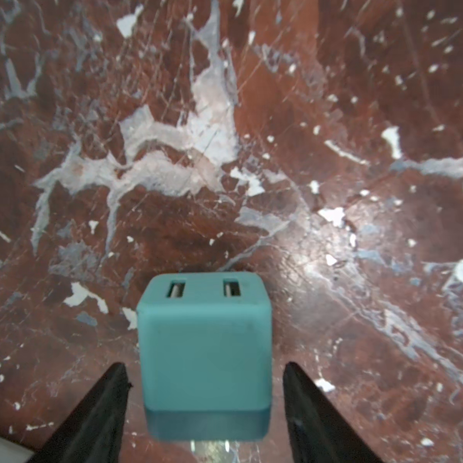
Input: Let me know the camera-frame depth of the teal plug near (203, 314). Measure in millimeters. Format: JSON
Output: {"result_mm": 73}
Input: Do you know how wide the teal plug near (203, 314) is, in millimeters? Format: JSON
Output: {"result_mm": 38}
